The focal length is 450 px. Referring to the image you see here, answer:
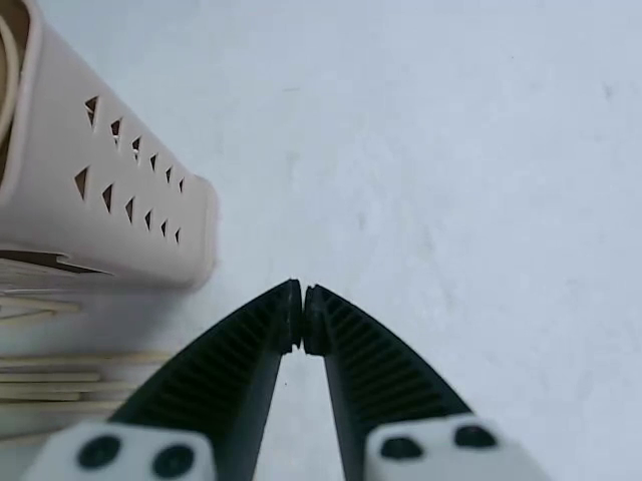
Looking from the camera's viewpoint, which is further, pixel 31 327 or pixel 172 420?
pixel 31 327

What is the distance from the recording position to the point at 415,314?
0.257 m

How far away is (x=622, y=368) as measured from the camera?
240 mm

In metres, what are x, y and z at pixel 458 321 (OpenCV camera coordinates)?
(0.072, 0.045, 0.254)

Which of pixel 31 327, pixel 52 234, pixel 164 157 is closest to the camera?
pixel 52 234

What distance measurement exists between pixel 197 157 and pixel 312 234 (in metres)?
0.093

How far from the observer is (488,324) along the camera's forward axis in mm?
252

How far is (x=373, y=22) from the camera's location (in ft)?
0.990

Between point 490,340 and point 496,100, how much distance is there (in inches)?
5.71

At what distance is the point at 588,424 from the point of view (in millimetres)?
238

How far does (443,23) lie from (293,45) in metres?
0.100

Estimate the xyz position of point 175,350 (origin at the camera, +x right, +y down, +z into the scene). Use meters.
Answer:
(-0.092, 0.064, 0.267)

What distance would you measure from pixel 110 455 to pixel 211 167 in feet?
0.777

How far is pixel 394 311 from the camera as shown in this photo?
0.847ft

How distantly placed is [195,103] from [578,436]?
0.985 ft

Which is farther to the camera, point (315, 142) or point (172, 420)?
point (315, 142)

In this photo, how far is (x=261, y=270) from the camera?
10.70 inches

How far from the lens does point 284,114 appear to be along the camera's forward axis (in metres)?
0.293

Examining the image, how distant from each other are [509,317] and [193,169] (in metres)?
0.211

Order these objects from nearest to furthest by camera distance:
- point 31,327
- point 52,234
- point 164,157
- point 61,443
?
point 61,443
point 52,234
point 164,157
point 31,327

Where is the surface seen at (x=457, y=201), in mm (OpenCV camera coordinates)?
(75, -23, 268)

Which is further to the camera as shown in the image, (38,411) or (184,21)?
(184,21)

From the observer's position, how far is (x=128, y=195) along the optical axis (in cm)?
19.0
